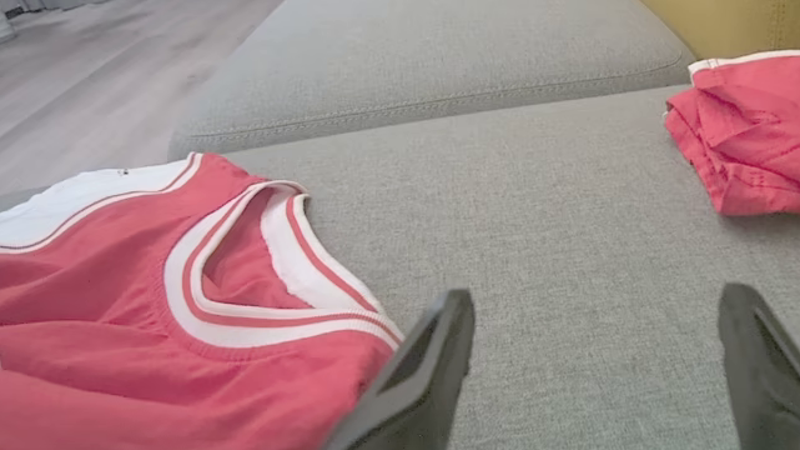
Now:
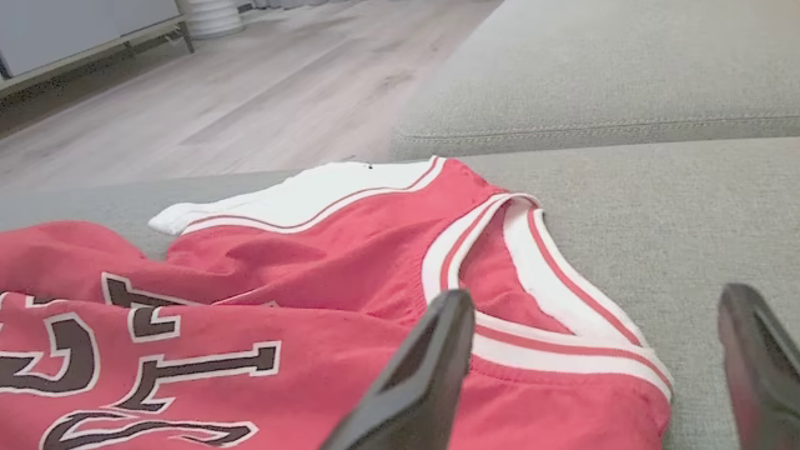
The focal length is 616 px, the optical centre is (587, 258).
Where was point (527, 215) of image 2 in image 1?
[287, 202]
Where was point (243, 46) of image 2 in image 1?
[17, 56]
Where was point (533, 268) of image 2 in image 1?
[287, 252]
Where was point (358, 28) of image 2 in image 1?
[153, 24]
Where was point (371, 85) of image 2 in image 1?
[173, 86]
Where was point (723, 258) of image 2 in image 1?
[482, 219]
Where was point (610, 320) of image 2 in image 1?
[347, 289]
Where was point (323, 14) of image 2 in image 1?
[111, 12]
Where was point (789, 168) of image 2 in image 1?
[559, 128]
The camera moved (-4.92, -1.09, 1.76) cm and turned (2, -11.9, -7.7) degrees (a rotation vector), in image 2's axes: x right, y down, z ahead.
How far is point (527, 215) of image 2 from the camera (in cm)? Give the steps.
Match in image 1: (287, 202)
Lens distortion: small
Without the rotation = (287, 202) rotated by (-2, 11.9, 7.7) degrees = (441, 198)
Disparity in x = 441 - 527 = -86 px
Pixels from centre = 441 - 587 = -146 px
Depth = (focal length × move right - pixels from centre × move ahead) / disparity = (616 × (-4.92) - (-146) × 1.76) / (-86) = (-3030.72 - (-256.96)) / (-86) = -2773.76 / (-86) = 32.3 cm
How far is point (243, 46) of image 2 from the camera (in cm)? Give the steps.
Match in image 1: (17, 56)
Lens distortion: too large to triangulate
Depth ≈ 276.3 cm
